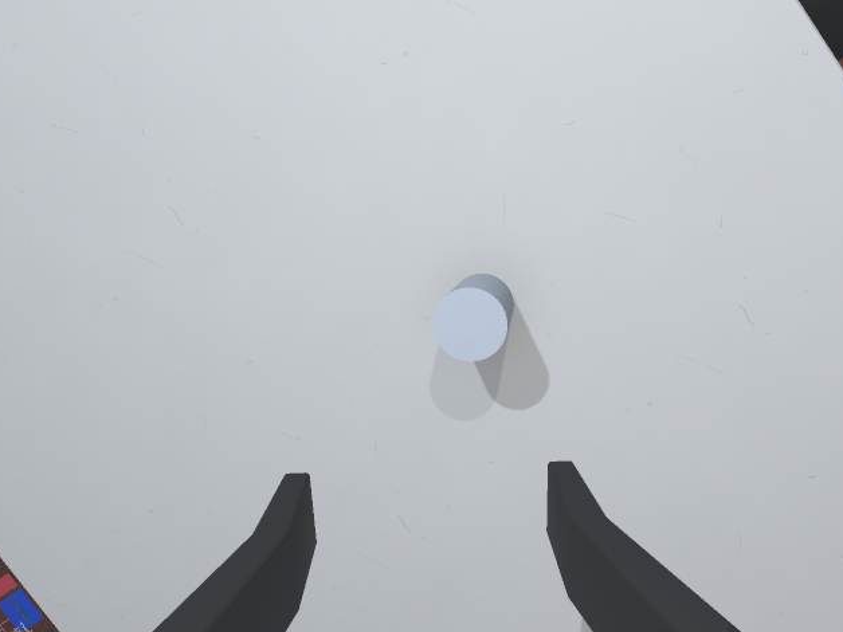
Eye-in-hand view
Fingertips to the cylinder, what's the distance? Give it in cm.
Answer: ~19.7 cm
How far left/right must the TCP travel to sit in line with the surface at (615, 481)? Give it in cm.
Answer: 13.5 cm right
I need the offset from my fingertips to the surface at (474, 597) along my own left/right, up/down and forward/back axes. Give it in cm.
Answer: 3.6 cm right; 24.1 cm down; 24.5 cm forward
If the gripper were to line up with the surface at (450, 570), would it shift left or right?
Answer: right
